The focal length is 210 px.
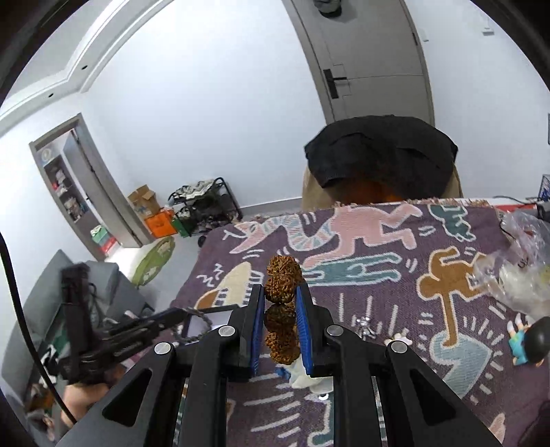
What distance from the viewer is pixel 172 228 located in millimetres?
2378

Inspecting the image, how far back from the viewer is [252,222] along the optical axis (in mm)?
558

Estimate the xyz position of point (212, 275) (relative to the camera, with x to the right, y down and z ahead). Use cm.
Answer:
(-15.6, 9.2, 47.8)

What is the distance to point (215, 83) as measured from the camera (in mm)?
1316

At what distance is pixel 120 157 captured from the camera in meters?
1.936

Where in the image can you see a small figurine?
[529, 340]

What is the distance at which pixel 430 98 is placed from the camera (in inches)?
40.02

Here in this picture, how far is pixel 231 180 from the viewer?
6.316 ft

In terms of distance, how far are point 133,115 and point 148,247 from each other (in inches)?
66.44

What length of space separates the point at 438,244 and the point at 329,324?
1.251 ft

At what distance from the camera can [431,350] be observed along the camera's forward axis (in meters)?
0.207

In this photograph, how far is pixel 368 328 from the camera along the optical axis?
0.273 meters

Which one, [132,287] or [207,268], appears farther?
[132,287]

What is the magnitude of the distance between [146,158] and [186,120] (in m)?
0.737

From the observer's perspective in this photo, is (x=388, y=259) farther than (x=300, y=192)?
No

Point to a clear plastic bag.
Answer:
(523, 268)

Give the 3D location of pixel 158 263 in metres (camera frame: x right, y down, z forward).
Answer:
(-1.312, 0.289, 2.051)

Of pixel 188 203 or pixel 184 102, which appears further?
pixel 188 203

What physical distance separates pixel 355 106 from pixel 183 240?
7.039 ft
